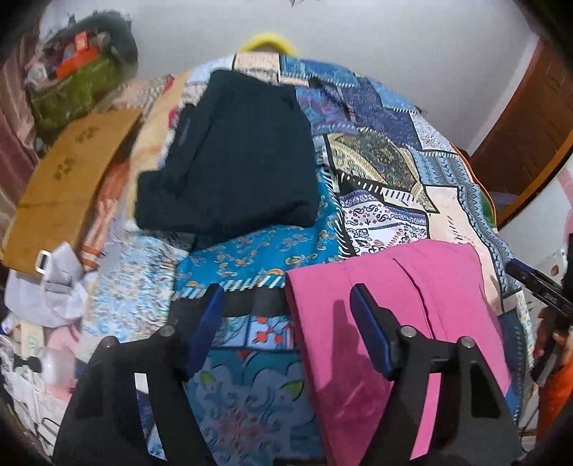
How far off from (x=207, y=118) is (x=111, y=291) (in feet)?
0.936

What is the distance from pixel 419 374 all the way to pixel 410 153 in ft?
1.662

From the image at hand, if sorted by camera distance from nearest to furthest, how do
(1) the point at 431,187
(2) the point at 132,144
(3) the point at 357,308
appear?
(3) the point at 357,308, (1) the point at 431,187, (2) the point at 132,144

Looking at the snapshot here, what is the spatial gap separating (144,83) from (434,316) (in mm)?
1035

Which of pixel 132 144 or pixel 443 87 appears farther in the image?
pixel 443 87

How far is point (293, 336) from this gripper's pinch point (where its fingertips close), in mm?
47

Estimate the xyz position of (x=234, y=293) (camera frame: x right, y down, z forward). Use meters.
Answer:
(-0.049, 0.057, 0.195)

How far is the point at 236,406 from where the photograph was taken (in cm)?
11.6

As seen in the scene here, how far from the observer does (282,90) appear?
1.174ft

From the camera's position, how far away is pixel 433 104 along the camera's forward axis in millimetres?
1285

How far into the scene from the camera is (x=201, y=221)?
0.831ft

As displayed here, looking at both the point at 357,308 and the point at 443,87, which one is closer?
the point at 357,308

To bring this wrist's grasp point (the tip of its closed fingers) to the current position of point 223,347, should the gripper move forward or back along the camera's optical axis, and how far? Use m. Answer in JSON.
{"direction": "forward", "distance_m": 0.024}

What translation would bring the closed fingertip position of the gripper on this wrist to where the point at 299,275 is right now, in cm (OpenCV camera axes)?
(0.9, -0.3, 2.5)

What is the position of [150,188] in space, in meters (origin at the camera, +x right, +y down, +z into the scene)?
(-0.178, -0.056, 0.244)

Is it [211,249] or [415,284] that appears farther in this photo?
[211,249]

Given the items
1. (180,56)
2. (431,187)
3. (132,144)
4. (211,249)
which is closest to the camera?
(211,249)

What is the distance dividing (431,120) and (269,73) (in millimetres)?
1686

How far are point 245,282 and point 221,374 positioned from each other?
3.49 inches

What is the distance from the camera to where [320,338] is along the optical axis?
12.3 cm

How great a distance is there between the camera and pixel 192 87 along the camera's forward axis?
1.405 ft

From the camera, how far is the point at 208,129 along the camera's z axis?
11.67 inches

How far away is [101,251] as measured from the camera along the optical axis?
0.949 ft

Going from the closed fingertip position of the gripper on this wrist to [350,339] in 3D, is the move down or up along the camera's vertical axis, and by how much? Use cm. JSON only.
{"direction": "down", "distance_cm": 3.2}

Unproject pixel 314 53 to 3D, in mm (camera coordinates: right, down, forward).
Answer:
(169, -1086, 1017)

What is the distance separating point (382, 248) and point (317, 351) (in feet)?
0.476

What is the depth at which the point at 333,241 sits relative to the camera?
0.215m
